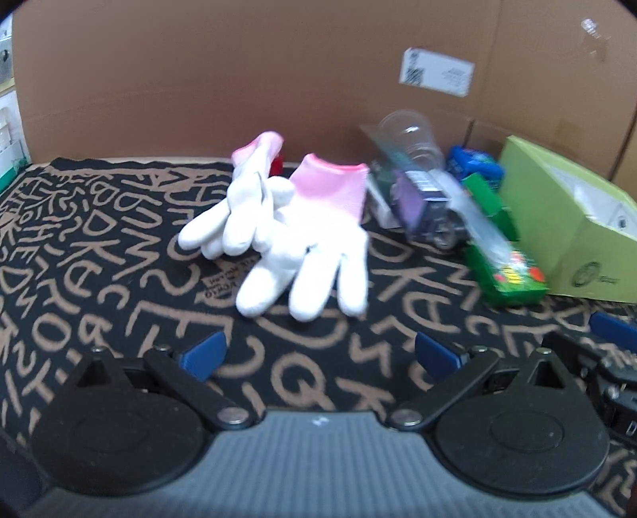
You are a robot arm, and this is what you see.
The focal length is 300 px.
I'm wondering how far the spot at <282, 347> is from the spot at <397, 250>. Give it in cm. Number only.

12.4

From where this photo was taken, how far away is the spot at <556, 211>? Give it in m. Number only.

0.196

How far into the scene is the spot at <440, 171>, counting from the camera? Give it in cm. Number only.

28.5

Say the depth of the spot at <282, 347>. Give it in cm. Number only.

16.1

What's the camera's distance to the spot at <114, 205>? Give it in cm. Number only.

23.6

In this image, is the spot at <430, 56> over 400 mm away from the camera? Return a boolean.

False

